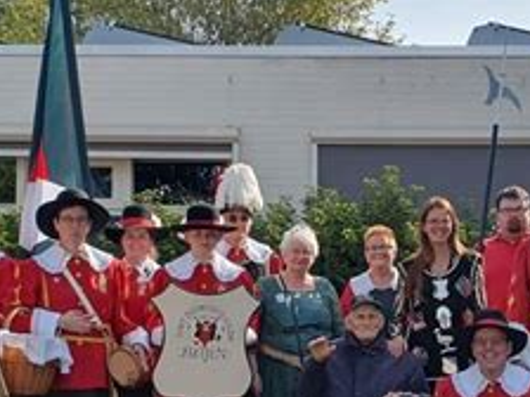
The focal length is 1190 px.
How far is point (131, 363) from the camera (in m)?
6.38
